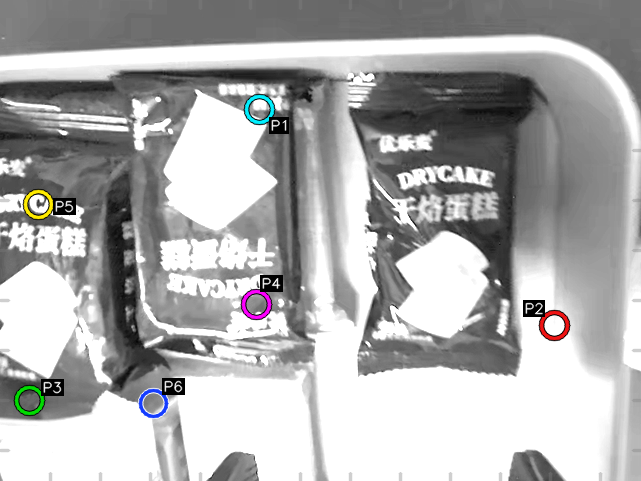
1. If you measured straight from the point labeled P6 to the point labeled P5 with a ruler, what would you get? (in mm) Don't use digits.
Sixty-eight millimetres.
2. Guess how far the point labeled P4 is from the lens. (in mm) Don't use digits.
One hundred twenty-nine millimetres.
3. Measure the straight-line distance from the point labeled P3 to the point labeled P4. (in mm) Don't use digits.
Ninety millimetres.
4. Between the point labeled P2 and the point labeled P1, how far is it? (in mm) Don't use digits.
One hundred seventeen millimetres.
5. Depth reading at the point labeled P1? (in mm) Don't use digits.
One hundred twenty-two millimetres.
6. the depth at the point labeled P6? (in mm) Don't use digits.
One hundred fifty-three millimetres.
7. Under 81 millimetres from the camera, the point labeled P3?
No.
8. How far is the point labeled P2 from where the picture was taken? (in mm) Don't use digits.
One hundred forty-five millimetres.
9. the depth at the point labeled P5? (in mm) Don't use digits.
One hundred thirty-two millimetres.
